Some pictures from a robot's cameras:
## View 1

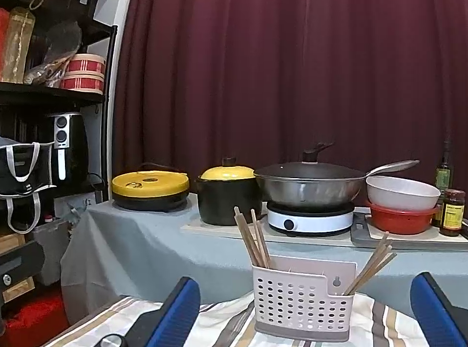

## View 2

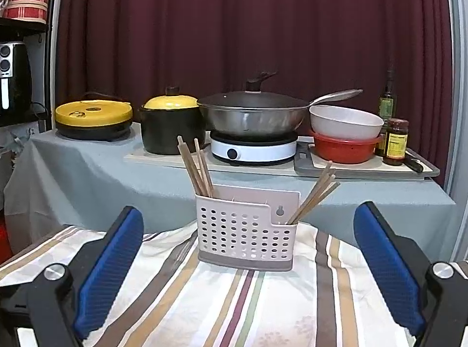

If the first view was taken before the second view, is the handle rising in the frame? yes
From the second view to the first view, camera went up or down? up
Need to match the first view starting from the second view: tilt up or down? up
